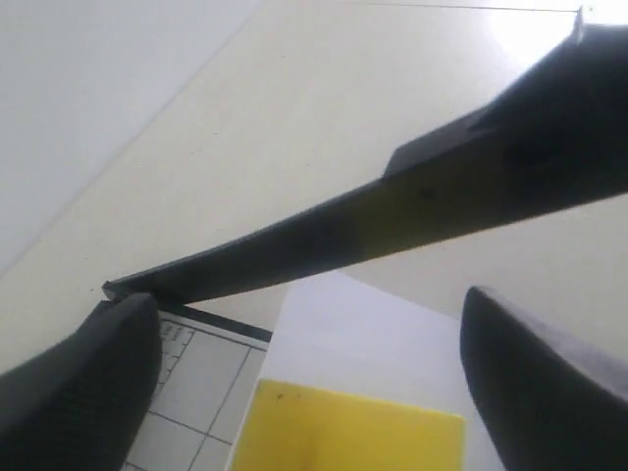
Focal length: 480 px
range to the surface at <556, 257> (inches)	11.0
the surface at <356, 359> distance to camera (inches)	9.9
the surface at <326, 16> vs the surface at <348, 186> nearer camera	surface at <348, 186>
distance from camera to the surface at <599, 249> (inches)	11.0
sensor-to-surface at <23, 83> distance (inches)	12.0
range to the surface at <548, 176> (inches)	4.3
